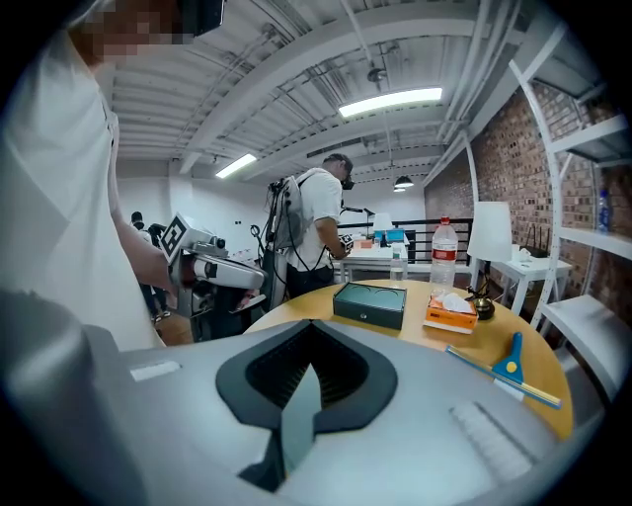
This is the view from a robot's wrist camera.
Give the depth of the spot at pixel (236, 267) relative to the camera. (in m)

The spot at pixel (236, 267) lies at roughly 0.168 meters from the camera.

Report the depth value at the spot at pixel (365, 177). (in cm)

The spot at pixel (365, 177) has a depth from the camera of 478.4 centimeters.

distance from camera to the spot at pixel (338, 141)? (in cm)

The distance from the camera to the spot at pixel (338, 141) is 257.3 centimeters.

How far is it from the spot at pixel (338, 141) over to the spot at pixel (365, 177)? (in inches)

The direct distance between the spot at pixel (338, 141) and the spot at pixel (365, 177) works out to 102.8 inches.

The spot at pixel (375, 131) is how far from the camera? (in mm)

From the lens, the spot at pixel (375, 131) is about 2212 millimeters away.

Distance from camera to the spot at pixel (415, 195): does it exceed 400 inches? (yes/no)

No

